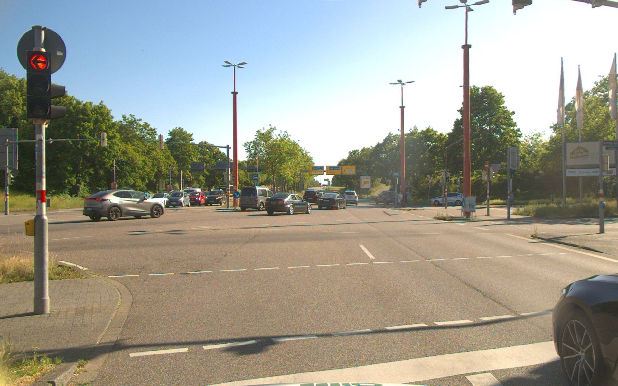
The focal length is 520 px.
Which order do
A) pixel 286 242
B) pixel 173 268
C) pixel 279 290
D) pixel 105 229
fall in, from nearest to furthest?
pixel 279 290 → pixel 173 268 → pixel 286 242 → pixel 105 229

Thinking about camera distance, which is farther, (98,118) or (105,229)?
(98,118)

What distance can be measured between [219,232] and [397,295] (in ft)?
41.4

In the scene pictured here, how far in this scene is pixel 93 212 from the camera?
26728 mm

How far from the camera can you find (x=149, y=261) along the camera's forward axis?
1156 cm

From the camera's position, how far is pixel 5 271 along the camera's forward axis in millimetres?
9375

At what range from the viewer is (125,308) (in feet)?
23.0

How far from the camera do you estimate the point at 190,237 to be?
1762 centimetres

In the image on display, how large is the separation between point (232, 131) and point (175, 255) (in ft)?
118

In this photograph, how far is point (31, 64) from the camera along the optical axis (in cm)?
631

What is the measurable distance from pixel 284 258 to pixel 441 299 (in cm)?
516

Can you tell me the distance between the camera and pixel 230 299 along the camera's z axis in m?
7.58

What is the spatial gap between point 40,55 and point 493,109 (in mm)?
63817

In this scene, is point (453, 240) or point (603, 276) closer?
point (603, 276)

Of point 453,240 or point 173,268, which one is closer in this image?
point 173,268

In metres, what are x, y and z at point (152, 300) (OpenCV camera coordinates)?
(-2.38, 1.54, 7.62)

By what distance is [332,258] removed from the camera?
12.3 m

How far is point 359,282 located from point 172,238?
9.52 m

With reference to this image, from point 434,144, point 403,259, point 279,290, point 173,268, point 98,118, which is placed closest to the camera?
point 279,290

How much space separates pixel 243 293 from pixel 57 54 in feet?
13.6

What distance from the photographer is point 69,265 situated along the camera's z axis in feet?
32.6

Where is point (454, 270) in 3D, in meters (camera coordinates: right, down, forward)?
(2.94, 1.60, 10.87)

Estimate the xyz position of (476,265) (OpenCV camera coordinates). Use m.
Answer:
(3.52, 1.57, 11.26)
